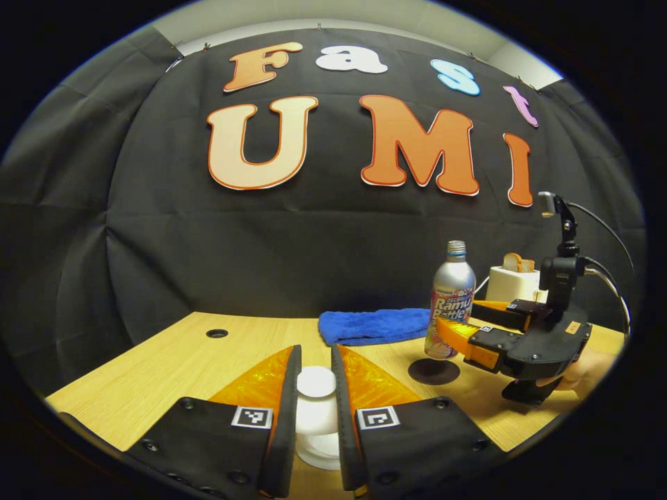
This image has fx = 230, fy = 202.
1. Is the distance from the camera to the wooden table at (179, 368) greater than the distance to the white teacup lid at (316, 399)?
yes
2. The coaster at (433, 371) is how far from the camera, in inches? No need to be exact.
12 inches
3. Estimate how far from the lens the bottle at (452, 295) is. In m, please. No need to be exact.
0.25 meters
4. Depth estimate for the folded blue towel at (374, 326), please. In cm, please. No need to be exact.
49 centimeters
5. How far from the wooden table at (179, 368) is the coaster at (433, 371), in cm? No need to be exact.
45 centimeters
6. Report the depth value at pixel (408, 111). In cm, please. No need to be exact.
50 centimeters
